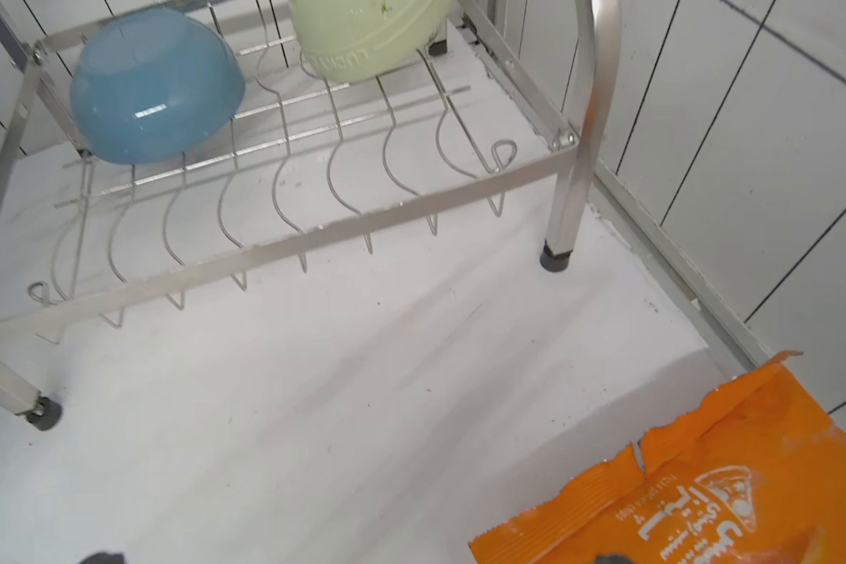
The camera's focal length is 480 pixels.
### Could you tell me the width of the blue bowl located at (x=156, y=80)?
1: 2.5 centimetres 2: 1.2 centimetres 3: 5.1 centimetres 4: 10.4 centimetres
4: 10.4 centimetres

### Depth estimate for the blue bowl located at (x=156, y=80), please.
1: 58.5 centimetres 2: 13.9 centimetres 3: 120.0 centimetres 4: 28.5 centimetres
4: 28.5 centimetres

